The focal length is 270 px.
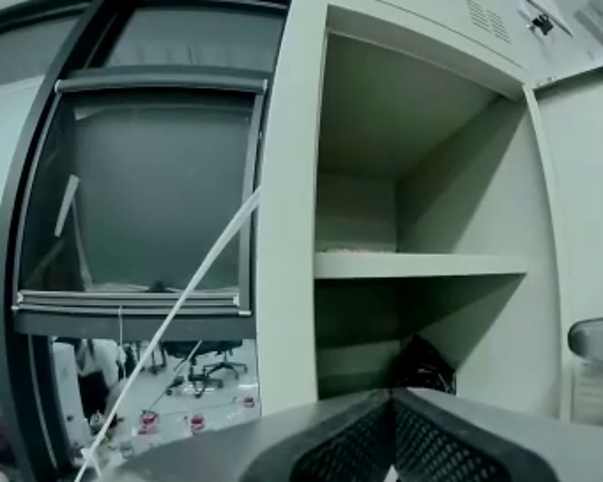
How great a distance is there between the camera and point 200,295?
79.9 centimetres

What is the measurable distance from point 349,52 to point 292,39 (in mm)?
94

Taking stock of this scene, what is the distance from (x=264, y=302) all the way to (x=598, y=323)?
0.202 meters

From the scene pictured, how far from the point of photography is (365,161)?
0.509m

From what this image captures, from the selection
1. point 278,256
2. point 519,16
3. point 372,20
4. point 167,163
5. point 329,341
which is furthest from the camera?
point 167,163

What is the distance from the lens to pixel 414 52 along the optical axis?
0.216 m

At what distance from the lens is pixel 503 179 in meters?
0.276

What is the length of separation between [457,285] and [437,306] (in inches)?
2.66

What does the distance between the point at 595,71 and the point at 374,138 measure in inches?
12.86

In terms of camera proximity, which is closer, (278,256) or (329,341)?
(278,256)

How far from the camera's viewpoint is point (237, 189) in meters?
1.026

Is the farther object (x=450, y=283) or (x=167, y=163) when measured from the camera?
(x=167, y=163)

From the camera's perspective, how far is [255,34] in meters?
1.137

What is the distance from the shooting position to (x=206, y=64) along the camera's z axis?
3.580 ft

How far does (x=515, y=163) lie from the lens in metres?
0.253

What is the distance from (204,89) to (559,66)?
3.858 ft

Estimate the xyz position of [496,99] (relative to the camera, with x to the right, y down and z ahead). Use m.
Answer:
(0.240, -0.193, 0.262)

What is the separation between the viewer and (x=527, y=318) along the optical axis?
22.5 cm

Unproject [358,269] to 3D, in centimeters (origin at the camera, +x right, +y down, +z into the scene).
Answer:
(4.3, 2.2, 20.4)

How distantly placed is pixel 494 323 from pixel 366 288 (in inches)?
11.69

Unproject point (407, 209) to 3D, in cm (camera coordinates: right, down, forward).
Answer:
(22.4, -7.1, 53.7)

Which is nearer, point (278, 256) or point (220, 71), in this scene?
point (278, 256)

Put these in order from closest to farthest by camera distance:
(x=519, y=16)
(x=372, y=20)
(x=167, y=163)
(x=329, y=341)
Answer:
1. (x=372, y=20)
2. (x=519, y=16)
3. (x=329, y=341)
4. (x=167, y=163)
